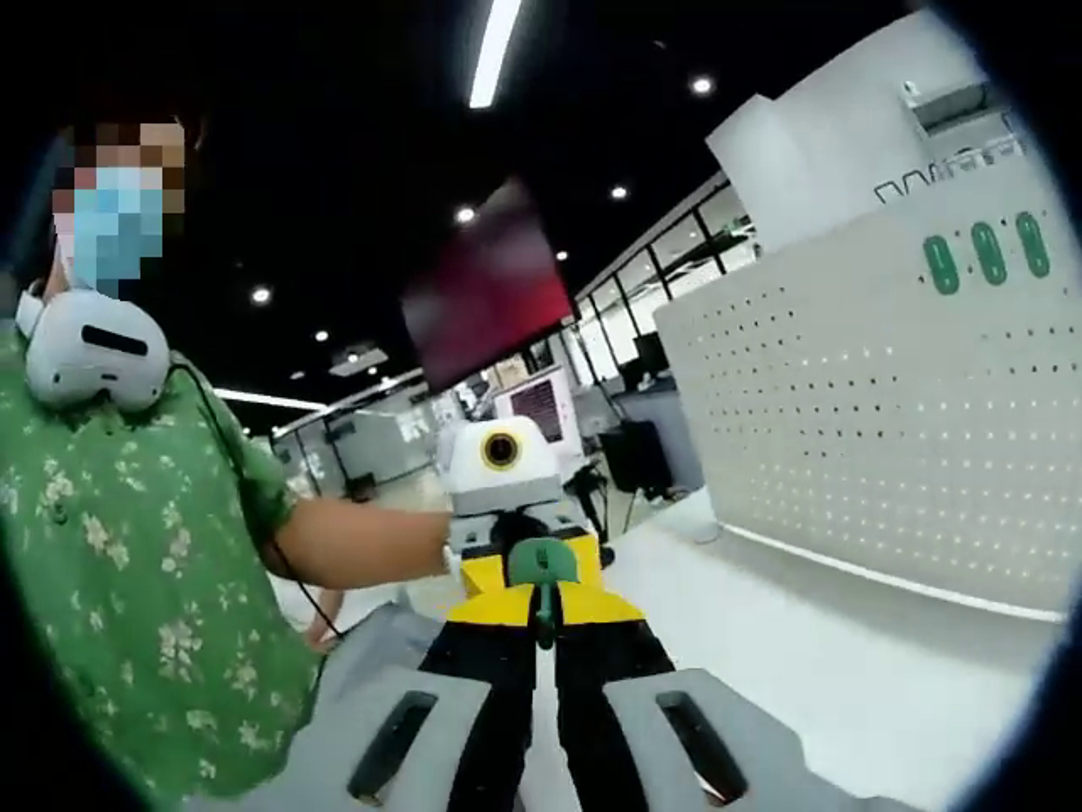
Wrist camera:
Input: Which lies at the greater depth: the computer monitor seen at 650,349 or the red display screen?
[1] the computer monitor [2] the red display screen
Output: 1
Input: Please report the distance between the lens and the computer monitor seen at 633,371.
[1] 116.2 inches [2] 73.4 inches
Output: 1
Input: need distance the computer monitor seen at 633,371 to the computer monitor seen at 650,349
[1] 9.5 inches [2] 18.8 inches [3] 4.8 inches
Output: 1
